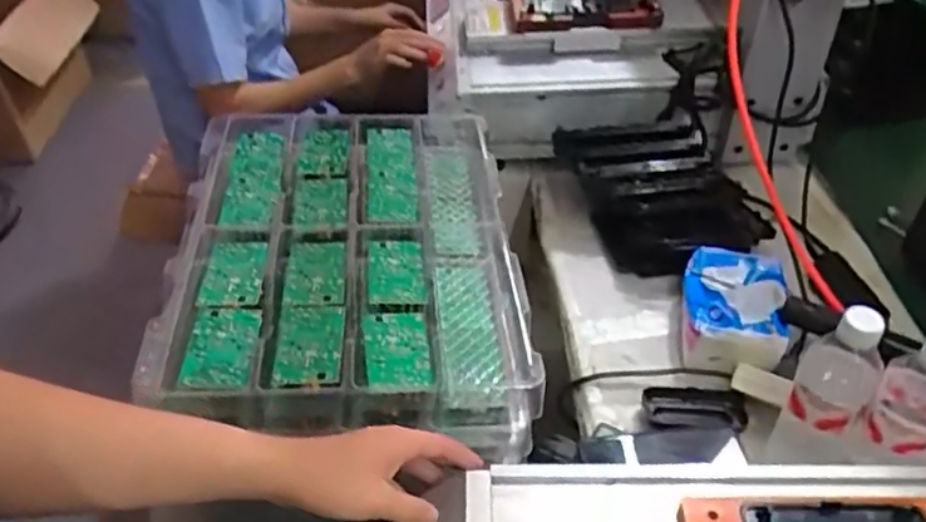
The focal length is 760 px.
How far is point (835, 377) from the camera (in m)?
0.669
